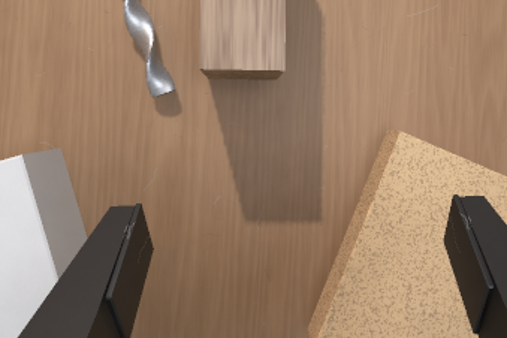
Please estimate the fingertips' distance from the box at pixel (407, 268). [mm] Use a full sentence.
Measured at the fingertips, my distance to the box at pixel (407, 268) is 112 mm.
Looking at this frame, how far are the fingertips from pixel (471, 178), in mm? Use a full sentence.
From the end effector fingertips to pixel (471, 178) it is 124 mm.
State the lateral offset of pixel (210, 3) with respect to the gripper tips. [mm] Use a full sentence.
The TCP must translate sideways to align with pixel (210, 3), by 31 mm left.
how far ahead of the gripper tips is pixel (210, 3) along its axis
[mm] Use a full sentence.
The axial distance from the jaws to pixel (210, 3) is 87 mm.
